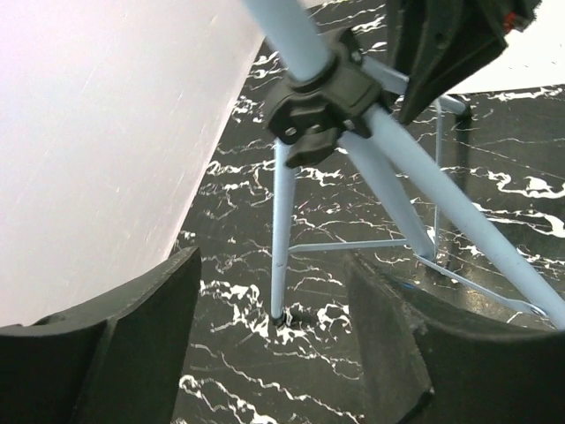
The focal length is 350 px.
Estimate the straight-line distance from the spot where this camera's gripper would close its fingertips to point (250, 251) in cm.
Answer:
36.0

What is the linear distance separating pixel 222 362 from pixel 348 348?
174 millimetres

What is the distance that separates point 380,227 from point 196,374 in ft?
1.02

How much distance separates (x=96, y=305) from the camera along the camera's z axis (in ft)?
0.28

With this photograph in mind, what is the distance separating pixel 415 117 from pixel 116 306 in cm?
25.2

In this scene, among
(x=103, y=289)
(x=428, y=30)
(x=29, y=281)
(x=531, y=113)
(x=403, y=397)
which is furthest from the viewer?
(x=103, y=289)

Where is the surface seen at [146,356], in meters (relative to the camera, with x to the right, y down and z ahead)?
(-0.033, 0.036, 0.088)

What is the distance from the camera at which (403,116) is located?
10.35 inches

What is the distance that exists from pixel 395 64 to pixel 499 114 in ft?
0.75

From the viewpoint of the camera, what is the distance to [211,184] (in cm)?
62.3

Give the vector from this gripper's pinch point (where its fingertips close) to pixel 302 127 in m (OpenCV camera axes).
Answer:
(0.014, -0.059, 0.012)

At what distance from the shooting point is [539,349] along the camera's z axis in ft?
0.14

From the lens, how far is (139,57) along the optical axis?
54.5 centimetres

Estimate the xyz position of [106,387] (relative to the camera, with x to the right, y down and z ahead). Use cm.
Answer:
(-3.3, 3.4, 6.7)

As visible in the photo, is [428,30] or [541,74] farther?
[541,74]

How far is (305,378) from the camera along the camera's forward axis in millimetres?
382

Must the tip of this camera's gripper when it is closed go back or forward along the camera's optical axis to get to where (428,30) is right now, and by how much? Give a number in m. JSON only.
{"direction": "forward", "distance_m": 0.049}

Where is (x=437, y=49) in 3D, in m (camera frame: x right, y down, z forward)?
(0.096, -0.098, 0.203)

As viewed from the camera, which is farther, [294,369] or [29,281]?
[29,281]

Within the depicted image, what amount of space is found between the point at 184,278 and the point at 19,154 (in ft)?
1.45

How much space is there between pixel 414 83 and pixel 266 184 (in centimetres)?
33.5

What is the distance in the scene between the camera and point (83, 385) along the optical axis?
61 mm

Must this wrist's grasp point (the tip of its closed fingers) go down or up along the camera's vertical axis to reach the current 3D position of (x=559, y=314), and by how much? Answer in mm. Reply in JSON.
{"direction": "down", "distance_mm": 35}

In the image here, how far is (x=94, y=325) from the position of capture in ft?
0.22

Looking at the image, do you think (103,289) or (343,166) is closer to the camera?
(343,166)

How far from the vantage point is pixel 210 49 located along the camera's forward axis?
0.65m

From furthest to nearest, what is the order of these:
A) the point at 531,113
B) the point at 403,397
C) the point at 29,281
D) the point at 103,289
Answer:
the point at 103,289 > the point at 29,281 > the point at 531,113 > the point at 403,397
